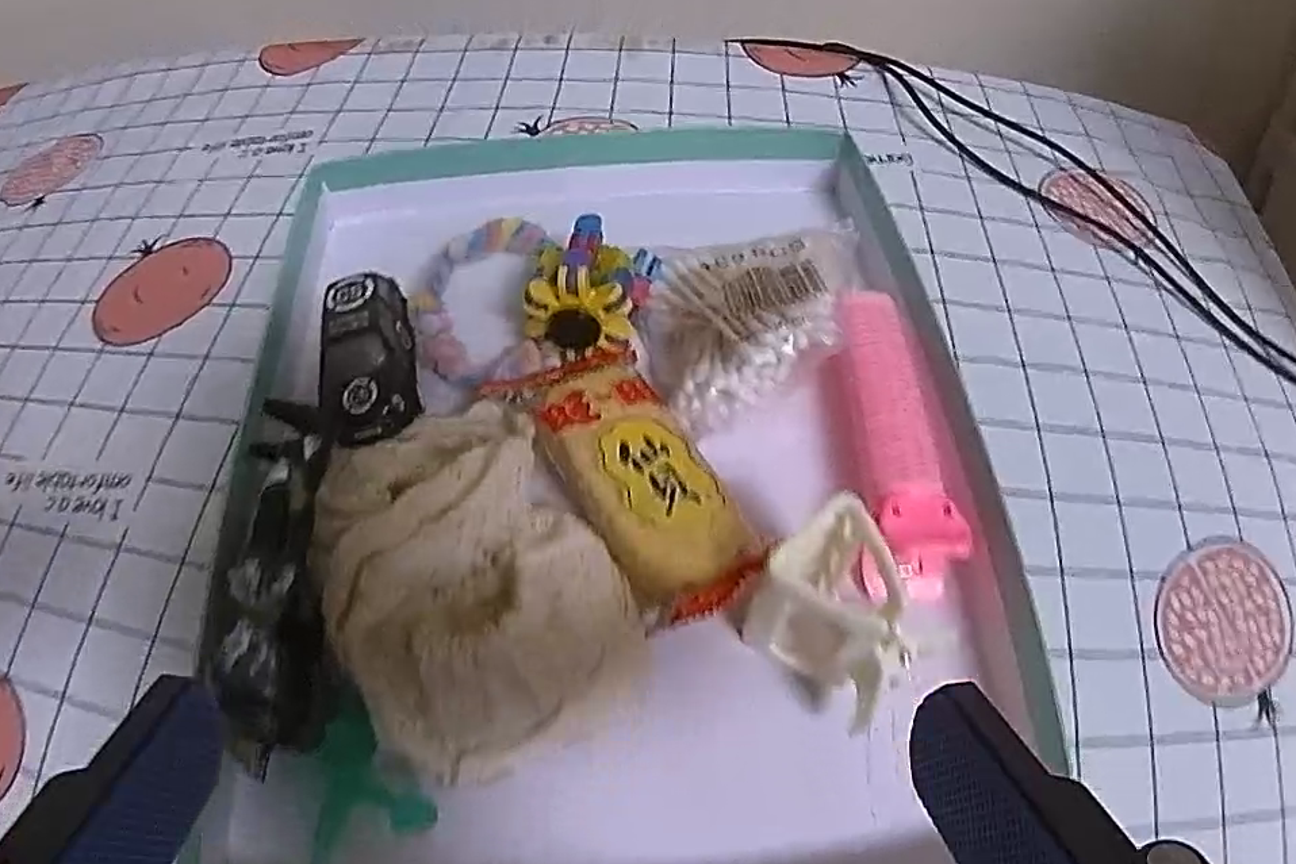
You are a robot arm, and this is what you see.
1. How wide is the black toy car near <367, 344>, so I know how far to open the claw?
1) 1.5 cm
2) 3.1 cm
2
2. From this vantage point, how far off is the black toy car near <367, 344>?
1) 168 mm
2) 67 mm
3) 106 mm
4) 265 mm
4
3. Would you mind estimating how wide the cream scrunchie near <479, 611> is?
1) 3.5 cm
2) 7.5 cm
2
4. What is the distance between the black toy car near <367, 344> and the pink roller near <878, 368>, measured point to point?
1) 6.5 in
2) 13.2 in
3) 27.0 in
1
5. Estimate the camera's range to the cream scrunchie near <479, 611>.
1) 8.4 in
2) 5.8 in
1
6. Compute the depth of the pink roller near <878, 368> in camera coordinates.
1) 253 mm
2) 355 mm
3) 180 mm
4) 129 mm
1
